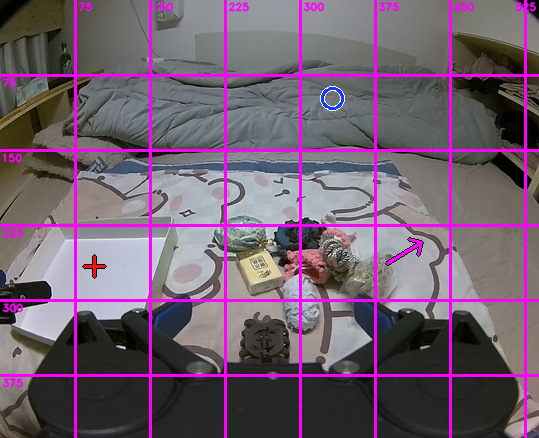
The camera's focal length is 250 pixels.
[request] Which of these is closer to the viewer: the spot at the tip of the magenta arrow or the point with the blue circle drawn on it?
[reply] The spot at the tip of the magenta arrow, I think.
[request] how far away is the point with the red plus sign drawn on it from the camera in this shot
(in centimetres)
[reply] The depth is 38.8 cm.
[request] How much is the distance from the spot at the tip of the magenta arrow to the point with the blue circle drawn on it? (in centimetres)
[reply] Somewhere around 61.2 cm.
